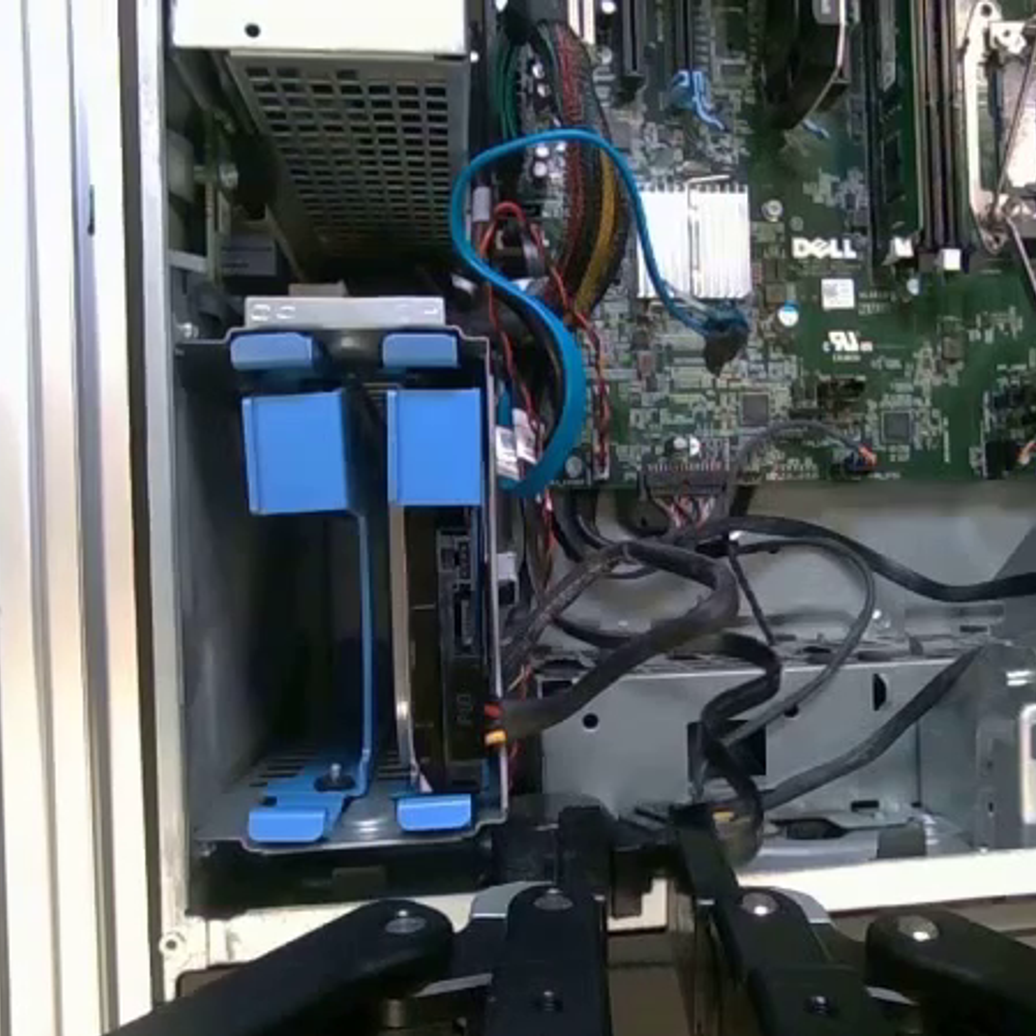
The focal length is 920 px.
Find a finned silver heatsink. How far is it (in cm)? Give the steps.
Pixel: (697, 229)
Opposite edges: (696, 190), (696, 296)
Size in the image = 296 - 190 = 106 px
True size ~ 4.1 cm
Distance = focal length * true size / size in the image = 920 * 4.1 / 106 = 35.6 cm
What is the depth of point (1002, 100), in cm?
37.0
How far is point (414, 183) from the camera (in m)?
0.266
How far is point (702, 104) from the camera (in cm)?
34.3
